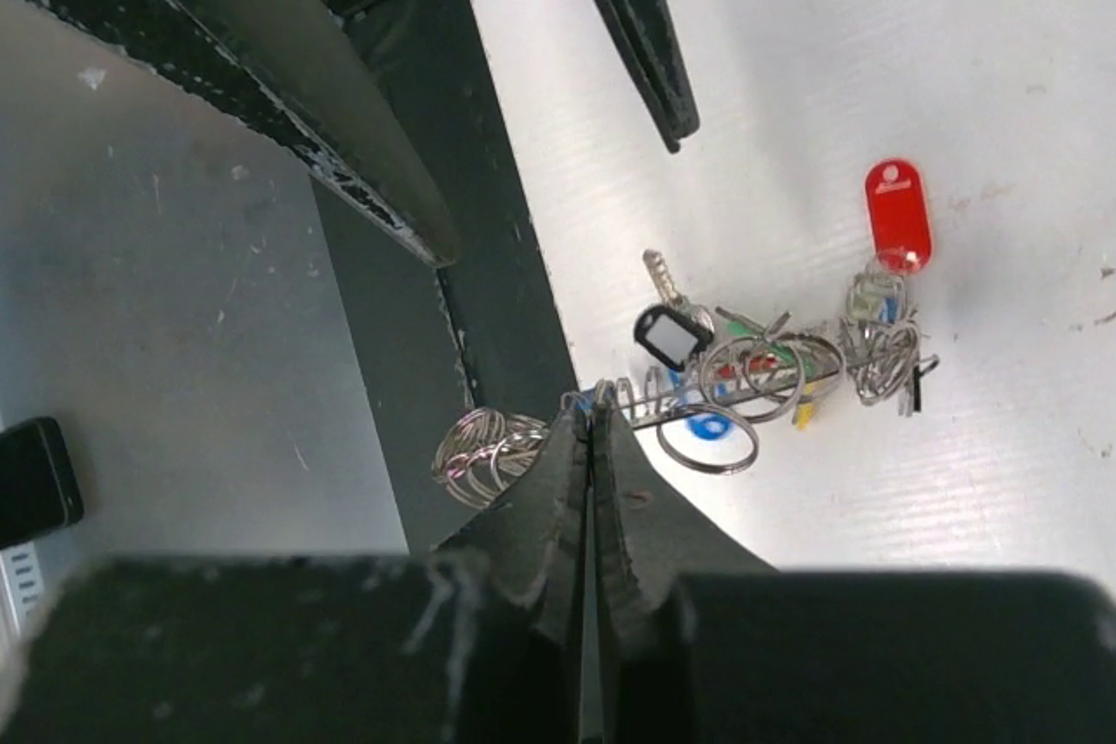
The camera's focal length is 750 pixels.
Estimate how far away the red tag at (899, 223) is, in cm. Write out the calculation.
True size ≈ 4.9 cm
Edges: (889, 159), (907, 272)
Apparent size = √((907 - 889)² + (272 - 159)²) = 114 px
Depth = focal length · true size / apparent size = 750 · 4.9 / 114 = 32.2 cm
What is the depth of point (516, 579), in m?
0.070
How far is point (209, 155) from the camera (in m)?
0.455
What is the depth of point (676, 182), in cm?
35.1
